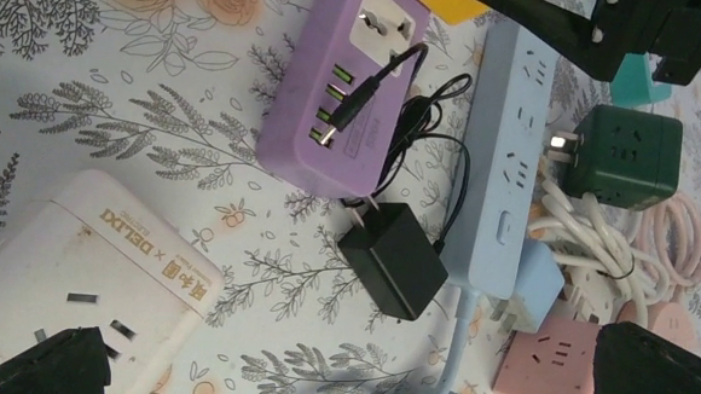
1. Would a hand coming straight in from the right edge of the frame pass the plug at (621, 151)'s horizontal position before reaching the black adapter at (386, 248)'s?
yes
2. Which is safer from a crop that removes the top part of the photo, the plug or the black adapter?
the black adapter
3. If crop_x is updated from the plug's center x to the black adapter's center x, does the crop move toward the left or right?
left
